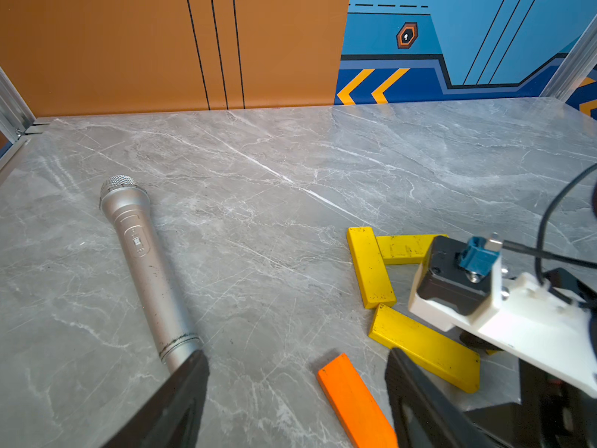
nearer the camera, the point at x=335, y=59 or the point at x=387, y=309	the point at x=387, y=309
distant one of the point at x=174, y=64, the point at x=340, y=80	the point at x=340, y=80
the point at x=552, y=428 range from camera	0.138 m
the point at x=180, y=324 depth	0.213 m
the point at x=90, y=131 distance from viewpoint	0.425 m
